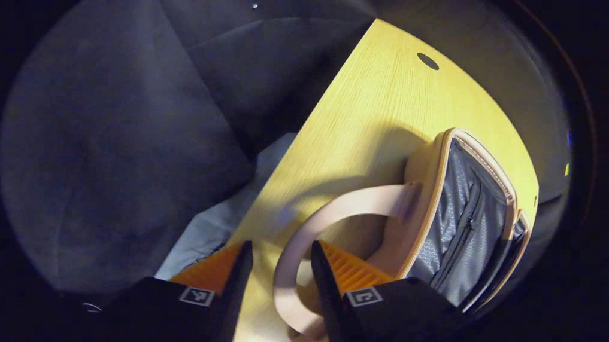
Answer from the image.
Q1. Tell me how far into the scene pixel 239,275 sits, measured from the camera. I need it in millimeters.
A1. 93

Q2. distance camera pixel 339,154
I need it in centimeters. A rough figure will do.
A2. 17

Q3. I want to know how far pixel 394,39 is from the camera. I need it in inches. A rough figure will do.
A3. 10

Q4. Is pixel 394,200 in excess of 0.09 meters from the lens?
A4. Yes

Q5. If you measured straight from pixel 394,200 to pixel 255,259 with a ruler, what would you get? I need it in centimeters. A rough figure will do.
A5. 12

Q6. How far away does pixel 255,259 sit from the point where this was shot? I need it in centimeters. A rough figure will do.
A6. 14

